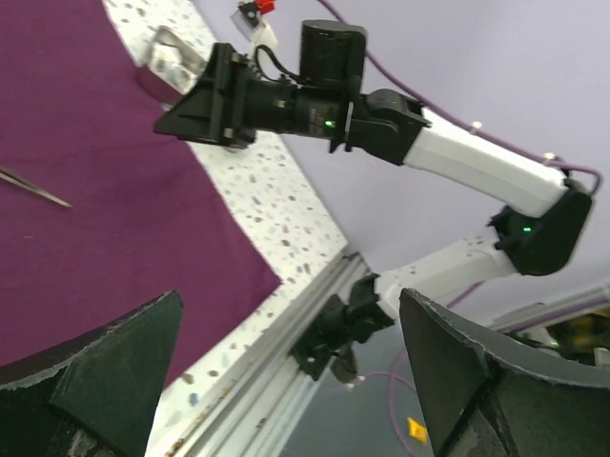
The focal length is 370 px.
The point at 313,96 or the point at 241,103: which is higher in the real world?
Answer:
the point at 313,96
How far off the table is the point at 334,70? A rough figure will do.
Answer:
31 centimeters
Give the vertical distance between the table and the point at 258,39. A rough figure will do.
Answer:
26 centimeters
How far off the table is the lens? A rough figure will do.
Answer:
41 centimeters
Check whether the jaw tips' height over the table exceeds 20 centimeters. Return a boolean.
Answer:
true
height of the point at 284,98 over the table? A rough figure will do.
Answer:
25 centimeters
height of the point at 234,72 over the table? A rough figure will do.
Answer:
23 centimeters
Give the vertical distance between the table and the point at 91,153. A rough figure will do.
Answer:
0 centimeters
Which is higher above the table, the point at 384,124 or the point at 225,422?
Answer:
the point at 384,124
